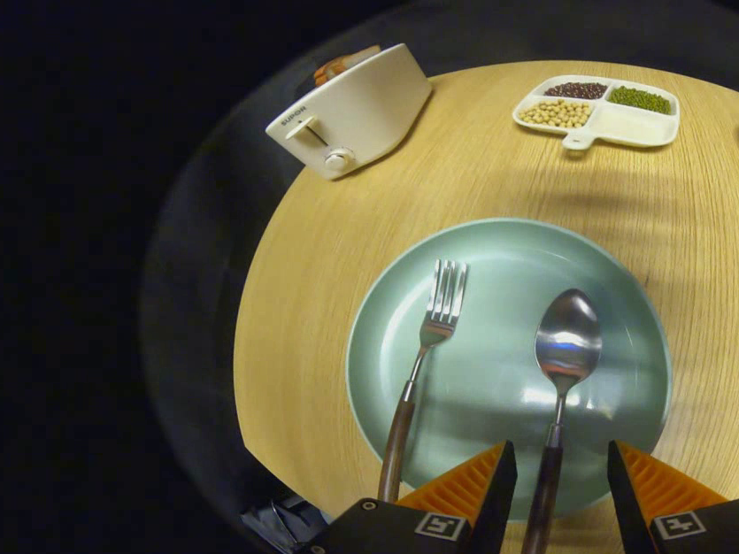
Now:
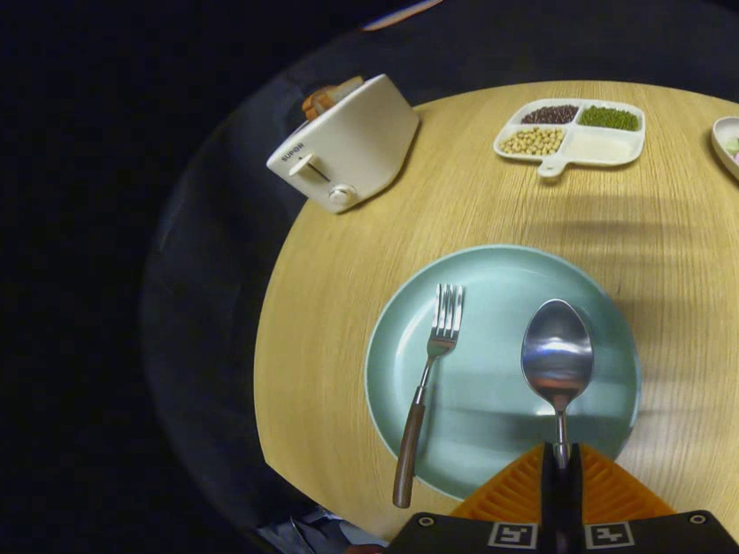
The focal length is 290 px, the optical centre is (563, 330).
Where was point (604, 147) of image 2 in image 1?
[635, 127]
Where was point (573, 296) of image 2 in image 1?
[595, 282]
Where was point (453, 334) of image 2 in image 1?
[451, 320]
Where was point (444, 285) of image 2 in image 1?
[445, 261]
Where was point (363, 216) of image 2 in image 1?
[359, 183]
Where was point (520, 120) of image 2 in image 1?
[543, 92]
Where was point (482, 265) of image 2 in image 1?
[491, 240]
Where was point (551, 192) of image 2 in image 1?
[575, 167]
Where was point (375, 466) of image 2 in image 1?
[356, 461]
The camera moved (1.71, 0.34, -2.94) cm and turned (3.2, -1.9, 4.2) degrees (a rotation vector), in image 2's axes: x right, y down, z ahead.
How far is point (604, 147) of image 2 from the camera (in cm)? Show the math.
Match in image 1: (635, 127)
Lens distortion: too large to triangulate
Estimated depth ≈ 23.7 cm
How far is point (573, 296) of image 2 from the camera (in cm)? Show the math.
Match in image 1: (595, 282)
Lens distortion: small
Without the rotation = (595, 282) rotated by (-3.2, 1.9, -4.2) degrees = (601, 296)
Disparity in x = 601 − 573 = 28 px
Pixels from centre = 601 − 563 = 38 px
Depth = (focal length × move right − pixels from centre × move ahead) ÷ disparity = (290 × 1.71 − 38 × (-2.94)) ÷ 28 = (495.9 − (-111.72)) ÷ 28 = 607.62 ÷ 28 = 21.7 cm
